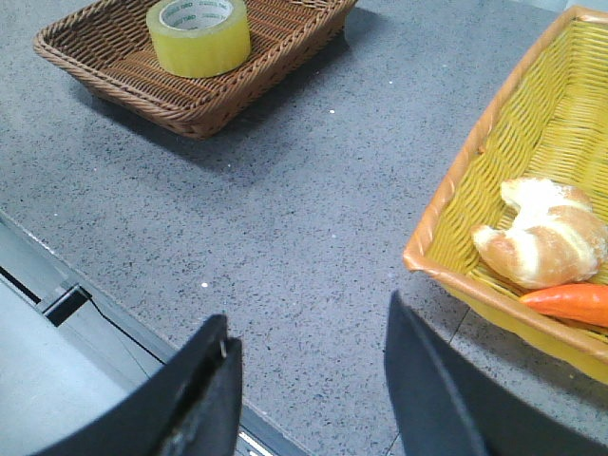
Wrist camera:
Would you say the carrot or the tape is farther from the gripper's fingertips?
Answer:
The tape
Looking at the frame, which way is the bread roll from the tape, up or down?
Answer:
Down
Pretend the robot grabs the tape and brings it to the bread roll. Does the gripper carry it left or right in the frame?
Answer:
Right
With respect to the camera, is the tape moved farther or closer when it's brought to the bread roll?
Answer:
Closer
